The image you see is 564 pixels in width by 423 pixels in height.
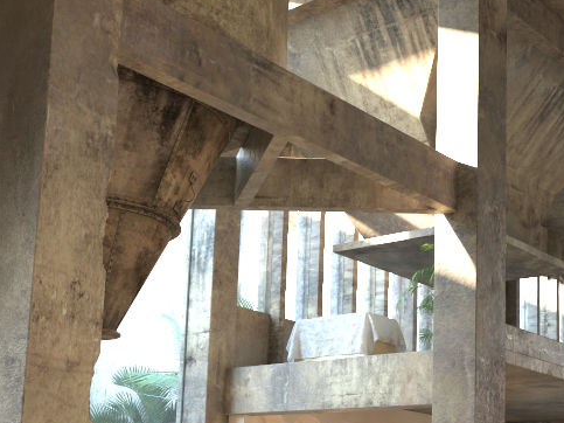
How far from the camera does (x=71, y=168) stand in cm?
736

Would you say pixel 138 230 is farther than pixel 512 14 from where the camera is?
No

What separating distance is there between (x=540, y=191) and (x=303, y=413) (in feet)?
21.7

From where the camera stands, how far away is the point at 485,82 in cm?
1353

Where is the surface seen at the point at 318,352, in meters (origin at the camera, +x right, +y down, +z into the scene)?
(0.55, 2.11, 15.34)

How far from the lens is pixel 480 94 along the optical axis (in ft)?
44.0

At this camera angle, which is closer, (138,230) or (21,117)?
(21,117)

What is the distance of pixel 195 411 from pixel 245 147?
4.65 meters

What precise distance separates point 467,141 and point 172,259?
164 ft

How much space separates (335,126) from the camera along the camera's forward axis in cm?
1138

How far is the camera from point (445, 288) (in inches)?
509

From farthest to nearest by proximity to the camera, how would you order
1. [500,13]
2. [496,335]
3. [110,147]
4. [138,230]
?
[500,13]
[496,335]
[138,230]
[110,147]

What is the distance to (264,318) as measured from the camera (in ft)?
54.6

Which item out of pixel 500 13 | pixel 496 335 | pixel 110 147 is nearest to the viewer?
pixel 110 147

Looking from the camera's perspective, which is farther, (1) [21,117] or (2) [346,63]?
(2) [346,63]

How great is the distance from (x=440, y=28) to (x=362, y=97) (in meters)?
2.48

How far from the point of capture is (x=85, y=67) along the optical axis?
763cm

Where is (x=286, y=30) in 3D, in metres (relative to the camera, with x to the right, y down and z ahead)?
(0.05, -1.97, 11.73)

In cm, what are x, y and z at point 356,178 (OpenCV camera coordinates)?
(95, -41, 1324)

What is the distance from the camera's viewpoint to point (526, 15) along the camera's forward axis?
1512cm

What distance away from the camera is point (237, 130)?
492 inches

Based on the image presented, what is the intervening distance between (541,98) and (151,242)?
8761 millimetres

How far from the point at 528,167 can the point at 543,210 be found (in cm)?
94
